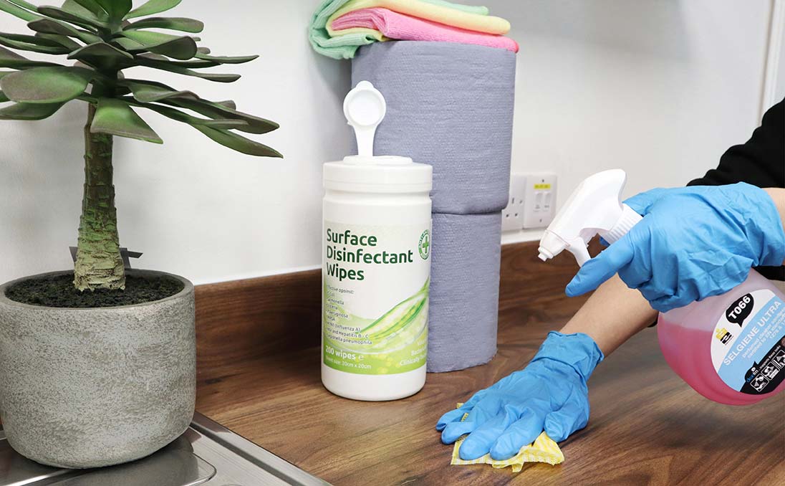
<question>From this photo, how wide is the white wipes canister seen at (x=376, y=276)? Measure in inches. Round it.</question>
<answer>About 4in.</answer>
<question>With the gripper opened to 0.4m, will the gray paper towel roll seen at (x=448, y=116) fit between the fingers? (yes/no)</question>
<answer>Yes</answer>
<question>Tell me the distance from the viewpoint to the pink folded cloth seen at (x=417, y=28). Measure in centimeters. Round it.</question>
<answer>About 113cm.</answer>
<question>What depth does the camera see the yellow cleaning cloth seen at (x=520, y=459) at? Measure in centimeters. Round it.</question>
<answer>The depth is 96cm.</answer>
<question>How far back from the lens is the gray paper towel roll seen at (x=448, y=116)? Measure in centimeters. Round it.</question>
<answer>114cm.</answer>
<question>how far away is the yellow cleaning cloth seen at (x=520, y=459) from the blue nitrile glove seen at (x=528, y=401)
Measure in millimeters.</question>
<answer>It comes to 86mm.</answer>
